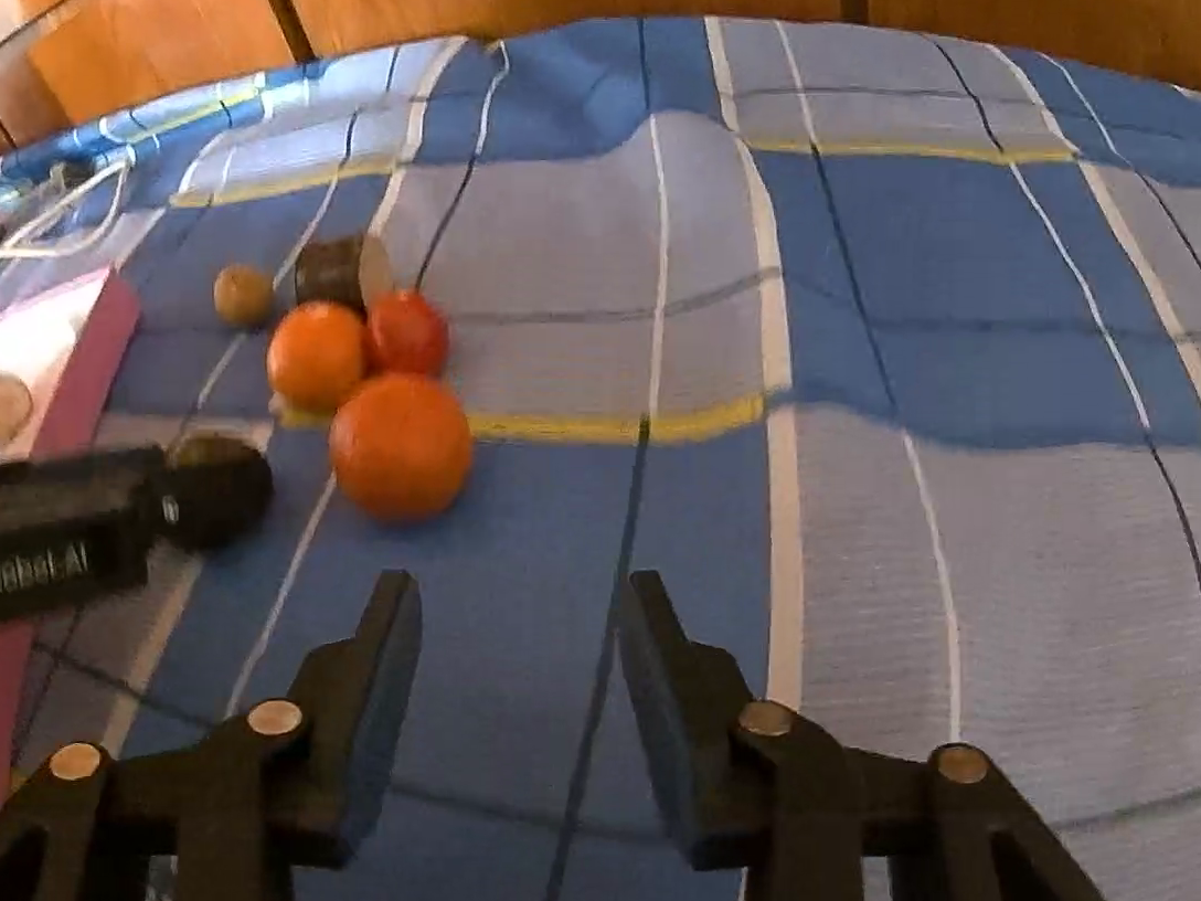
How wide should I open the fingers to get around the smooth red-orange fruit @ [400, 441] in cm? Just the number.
3.8

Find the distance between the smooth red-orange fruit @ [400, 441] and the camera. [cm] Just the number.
17.2

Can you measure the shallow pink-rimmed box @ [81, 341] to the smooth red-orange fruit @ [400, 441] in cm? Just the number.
17.9

